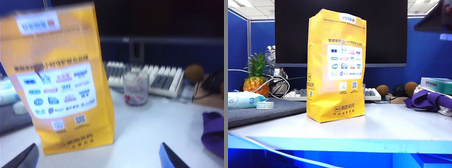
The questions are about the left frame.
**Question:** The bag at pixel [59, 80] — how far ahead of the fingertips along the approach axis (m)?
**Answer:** 0.160 metres

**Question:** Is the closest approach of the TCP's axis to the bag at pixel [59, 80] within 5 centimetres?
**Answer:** nope

